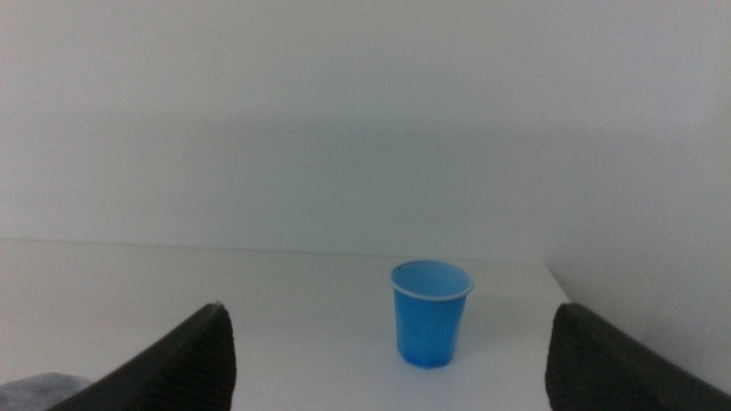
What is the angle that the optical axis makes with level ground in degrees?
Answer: 18°
